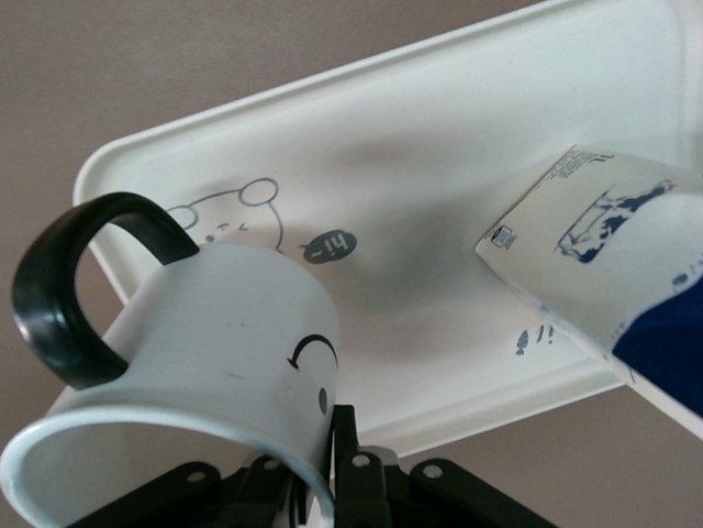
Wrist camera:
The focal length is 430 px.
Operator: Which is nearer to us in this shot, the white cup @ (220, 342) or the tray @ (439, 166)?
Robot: The closer one is the white cup.
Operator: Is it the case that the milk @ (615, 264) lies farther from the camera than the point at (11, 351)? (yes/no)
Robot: no
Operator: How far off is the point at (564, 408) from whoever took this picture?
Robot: 0.281 meters or so.
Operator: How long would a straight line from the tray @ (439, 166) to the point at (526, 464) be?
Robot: It's about 0.220 meters.
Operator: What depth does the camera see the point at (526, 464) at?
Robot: 0.296 meters, roughly.
